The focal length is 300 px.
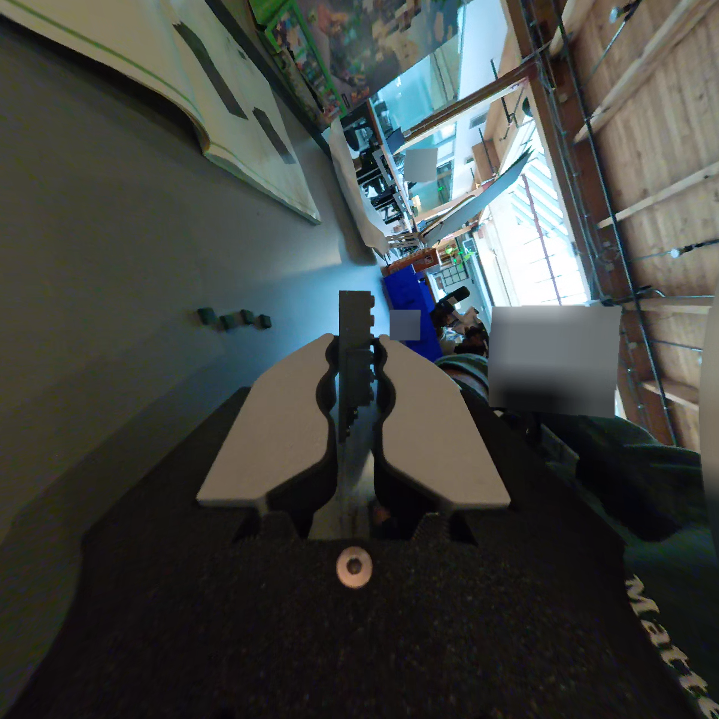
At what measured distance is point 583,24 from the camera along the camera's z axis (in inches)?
150.82

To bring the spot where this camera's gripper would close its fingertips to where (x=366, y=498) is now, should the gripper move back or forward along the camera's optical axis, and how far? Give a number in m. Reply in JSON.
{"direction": "forward", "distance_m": 0.126}

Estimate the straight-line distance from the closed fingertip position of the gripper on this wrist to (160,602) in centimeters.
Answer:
11.2

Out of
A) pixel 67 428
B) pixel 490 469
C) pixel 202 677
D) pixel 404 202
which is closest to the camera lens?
pixel 202 677

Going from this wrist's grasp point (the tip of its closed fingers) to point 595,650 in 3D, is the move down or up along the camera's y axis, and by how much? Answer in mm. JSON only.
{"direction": "down", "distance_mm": 49}

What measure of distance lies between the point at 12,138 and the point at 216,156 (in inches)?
4.80

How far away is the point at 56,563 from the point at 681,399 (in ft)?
18.611

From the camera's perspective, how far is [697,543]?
0.227m

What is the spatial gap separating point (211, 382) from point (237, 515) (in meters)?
0.104

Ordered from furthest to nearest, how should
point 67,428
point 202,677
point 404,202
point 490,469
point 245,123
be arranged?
point 404,202
point 245,123
point 67,428
point 490,469
point 202,677

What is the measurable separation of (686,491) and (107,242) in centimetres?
30.2

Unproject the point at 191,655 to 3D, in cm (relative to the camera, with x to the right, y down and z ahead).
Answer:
(-2.2, 3.9, 4.0)

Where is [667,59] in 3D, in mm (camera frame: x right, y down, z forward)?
(2989, -2909, 2923)

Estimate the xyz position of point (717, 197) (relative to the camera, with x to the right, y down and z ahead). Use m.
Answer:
(3.429, -1.547, 2.888)

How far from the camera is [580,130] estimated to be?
4.140 metres

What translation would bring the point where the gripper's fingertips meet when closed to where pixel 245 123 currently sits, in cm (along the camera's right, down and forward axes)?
(-10.0, -20.1, 12.5)

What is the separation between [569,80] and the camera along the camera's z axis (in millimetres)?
4263

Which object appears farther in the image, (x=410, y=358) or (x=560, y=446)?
(x=560, y=446)

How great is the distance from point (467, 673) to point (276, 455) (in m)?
0.051

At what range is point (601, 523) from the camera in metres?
0.114

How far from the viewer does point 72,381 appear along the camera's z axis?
9.8 cm

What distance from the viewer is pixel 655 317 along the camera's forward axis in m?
4.142

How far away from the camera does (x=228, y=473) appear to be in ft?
0.223

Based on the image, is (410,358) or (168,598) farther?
(410,358)

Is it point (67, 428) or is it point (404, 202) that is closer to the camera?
point (67, 428)

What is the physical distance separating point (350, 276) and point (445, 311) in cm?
51.5

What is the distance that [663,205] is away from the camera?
11.533 feet
